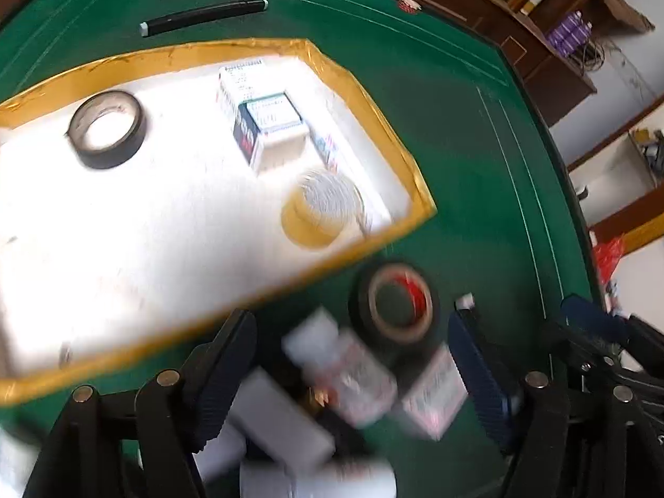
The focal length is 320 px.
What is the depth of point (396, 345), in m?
0.187
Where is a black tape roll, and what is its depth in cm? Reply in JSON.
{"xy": [414, 337], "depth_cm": 19.3}
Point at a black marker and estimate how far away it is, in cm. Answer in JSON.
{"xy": [206, 14], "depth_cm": 25.2}
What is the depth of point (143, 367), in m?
0.135
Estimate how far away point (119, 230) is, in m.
0.156
